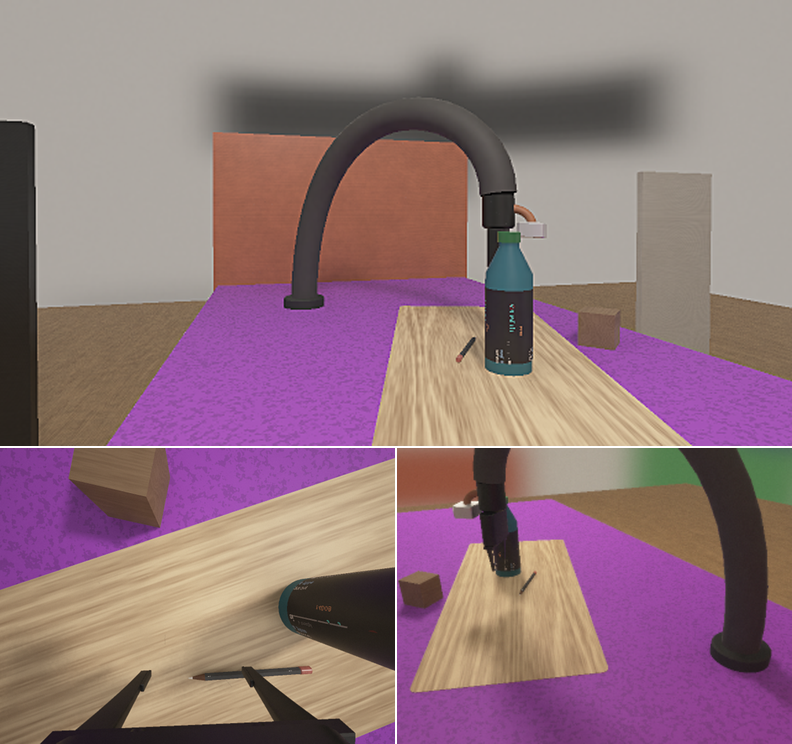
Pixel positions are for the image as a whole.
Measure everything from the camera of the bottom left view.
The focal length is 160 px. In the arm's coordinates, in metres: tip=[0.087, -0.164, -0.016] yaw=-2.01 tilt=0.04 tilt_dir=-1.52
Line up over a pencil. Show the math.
Pencil: at (262, 672)
Where the gripper would land: (193, 639)
Error right in the picture ≈ 0.071 m
Error up in the picture ≈ -0.035 m
Picture right, in the arm's axes = (cos(yaw), sin(yaw)) = (cos(-2.01), sin(-2.01)) = (-0.425, -0.905)
Picture up, in the arm's axes = (-sin(yaw), cos(yaw)) = (0.905, -0.425)
Move = error right * picture right + error up * picture up = 0.071 * (-0.425, -0.905) + (-0.035) * (0.905, -0.425) = (-0.062, -0.049) m
New position = tip + move = (0.087, -0.164) + (-0.062, -0.049) = (0.025, -0.213) m
Distance to move = sqrt((-0.062)^2 + (-0.049)^2) = 0.079 m
Lined up already (within 0.02 m)? 0.079 >= 0.02, so no
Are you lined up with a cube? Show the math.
Cube: at (124, 481)
Where the gripper would land: (193, 639)
Error right in the picture ≈ -0.045 m
Error up in the picture ≈ 0.127 m
Picture right, in the arm's axes = (cos(yaw), sin(yaw)) = (cos(-2.01), sin(-2.01)) = (-0.425, -0.905)
Picture up, in the arm's axes = (-sin(yaw), cos(yaw)) = (0.905, -0.425)
Move = error right * picture right + error up * picture up = -0.045 * (-0.425, -0.905) + 0.127 * (0.905, -0.425) = (0.134, -0.013) m
New position = tip + move = (0.087, -0.164) + (0.134, -0.013) = (0.221, -0.177) m
Distance to move = sqrt(0.134^2 + (-0.013)^2) = 0.135 m
Lined up (within 0.02 m)? 0.135 >= 0.02, so no
